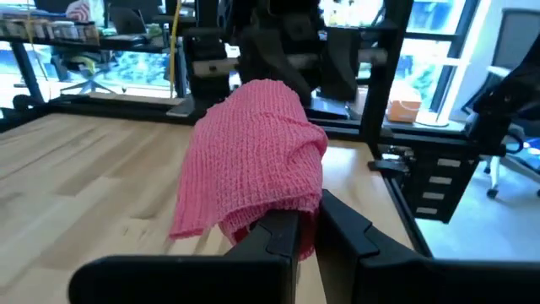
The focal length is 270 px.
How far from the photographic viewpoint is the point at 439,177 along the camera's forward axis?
1.937 ft

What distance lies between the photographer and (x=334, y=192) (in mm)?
423

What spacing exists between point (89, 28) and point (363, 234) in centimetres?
251.2

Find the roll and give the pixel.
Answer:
(252, 152)

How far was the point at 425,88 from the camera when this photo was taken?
3131mm

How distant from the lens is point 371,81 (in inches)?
20.93

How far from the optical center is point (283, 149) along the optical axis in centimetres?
9.5

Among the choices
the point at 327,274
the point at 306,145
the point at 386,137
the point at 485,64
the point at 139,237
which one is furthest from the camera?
the point at 485,64

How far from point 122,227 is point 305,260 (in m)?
0.22

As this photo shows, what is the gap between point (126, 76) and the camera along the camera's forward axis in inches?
128.32

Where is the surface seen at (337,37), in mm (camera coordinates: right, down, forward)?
(52, -94, 217)

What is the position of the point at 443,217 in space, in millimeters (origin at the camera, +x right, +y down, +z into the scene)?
(400, 146, 632)

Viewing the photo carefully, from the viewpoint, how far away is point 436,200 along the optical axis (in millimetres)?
616

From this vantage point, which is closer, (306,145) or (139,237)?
(306,145)

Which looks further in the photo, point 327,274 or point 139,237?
point 139,237

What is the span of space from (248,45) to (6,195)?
1.349ft

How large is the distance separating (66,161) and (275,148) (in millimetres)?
499

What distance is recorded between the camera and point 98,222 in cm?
33.6
